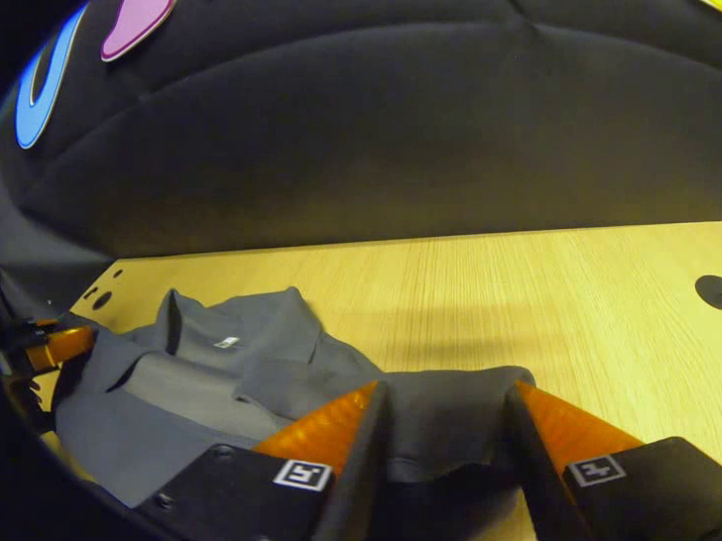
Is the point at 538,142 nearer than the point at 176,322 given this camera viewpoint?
Yes

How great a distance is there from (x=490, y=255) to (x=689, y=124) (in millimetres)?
253

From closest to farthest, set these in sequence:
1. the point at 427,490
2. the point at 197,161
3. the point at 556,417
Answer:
the point at 556,417 < the point at 427,490 < the point at 197,161

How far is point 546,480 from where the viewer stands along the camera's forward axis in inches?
2.27

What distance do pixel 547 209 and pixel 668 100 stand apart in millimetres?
175

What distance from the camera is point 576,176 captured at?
0.726ft

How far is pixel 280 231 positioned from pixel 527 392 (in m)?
0.319

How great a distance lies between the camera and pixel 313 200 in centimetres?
31.1

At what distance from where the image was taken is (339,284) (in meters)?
0.310

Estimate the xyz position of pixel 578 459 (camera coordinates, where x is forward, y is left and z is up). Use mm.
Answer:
(62, -59, -67)

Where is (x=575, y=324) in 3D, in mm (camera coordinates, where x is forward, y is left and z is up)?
(192, -155, -49)

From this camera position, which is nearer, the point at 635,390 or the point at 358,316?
the point at 635,390

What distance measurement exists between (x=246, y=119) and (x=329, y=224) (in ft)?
0.509

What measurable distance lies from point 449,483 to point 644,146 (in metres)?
0.325

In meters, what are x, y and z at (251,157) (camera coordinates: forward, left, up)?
(0.271, 0.109, 0.117)

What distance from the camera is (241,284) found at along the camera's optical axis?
35.8cm

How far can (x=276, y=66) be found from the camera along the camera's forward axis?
18.9 centimetres

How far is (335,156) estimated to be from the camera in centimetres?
25.9

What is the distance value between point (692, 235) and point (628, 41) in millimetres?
265

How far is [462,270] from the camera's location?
28.1 centimetres

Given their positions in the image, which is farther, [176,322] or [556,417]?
[176,322]

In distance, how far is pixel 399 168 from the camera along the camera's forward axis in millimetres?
260

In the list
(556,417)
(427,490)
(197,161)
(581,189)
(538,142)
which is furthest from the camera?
(197,161)
